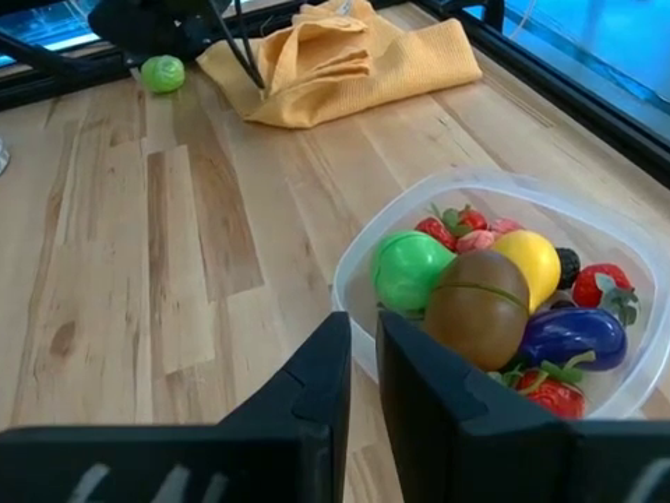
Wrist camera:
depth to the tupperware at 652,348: 25.1 cm
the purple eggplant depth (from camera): 24.0 cm
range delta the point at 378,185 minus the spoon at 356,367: not in the image
